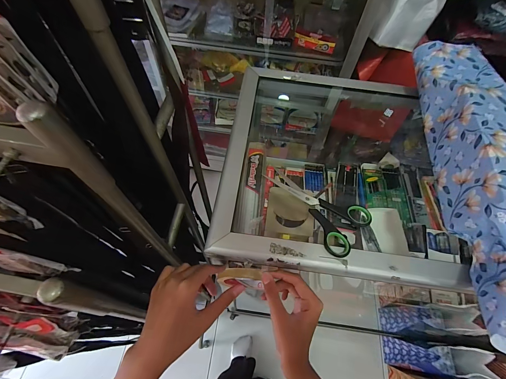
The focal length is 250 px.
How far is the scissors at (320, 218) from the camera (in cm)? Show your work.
Edge pixels: (264, 177), (346, 236)
Real size across the line of sight ≈ 14.5 cm
Size in the image = √((346 - 264)² + (236 - 177)²) = 101 px
Distance from the camera = focal length · real size / size in the image = 250 · 14.5 / 101 = 35.9 cm
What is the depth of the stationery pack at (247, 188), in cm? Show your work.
Edge pixels: (260, 142), (245, 233)
Real size across the line of sight ≈ 22.7 cm
Size in the image = √((260 - 245)² + (233 - 142)²) = 92 px
Distance from the camera = focal length · real size / size in the image = 250 · 22.7 / 92 = 61.7 cm
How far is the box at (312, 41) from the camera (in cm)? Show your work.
Edge pixels: (294, 36), (335, 46)
Real size across the line of sight ≈ 15.6 cm
Size in the image = √((335 - 294)² + (46 - 36)²) = 42 px
Distance from the camera = focal length · real size / size in the image = 250 · 15.6 / 42 = 92.9 cm
